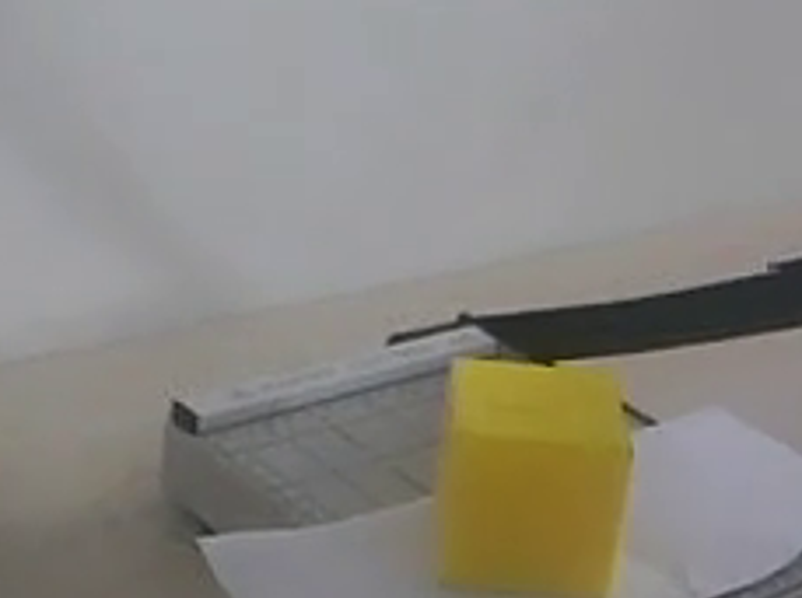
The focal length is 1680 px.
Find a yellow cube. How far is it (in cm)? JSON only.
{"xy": [530, 487], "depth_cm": 57.7}
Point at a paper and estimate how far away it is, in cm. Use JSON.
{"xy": [726, 505], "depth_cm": 66.5}
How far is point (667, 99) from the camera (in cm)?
102.1
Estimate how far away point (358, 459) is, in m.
0.67
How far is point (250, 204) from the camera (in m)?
0.85
